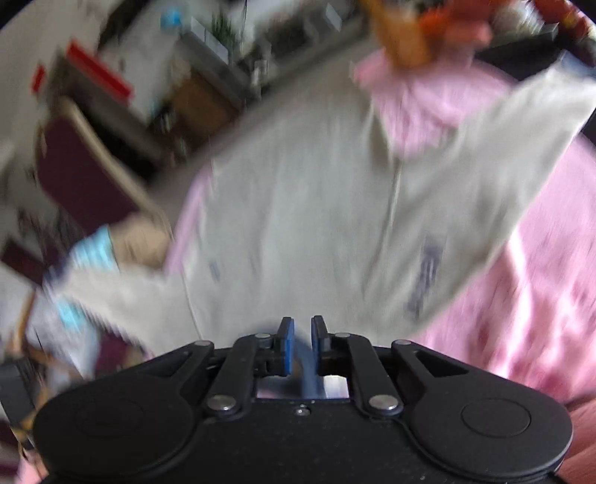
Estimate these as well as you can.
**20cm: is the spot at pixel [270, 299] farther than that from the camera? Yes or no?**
Yes

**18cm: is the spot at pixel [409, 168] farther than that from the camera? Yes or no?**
Yes

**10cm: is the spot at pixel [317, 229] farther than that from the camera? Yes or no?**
Yes

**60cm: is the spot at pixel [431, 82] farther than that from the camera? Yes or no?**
No

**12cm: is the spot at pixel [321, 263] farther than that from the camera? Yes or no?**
Yes

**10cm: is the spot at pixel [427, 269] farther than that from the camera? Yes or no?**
Yes

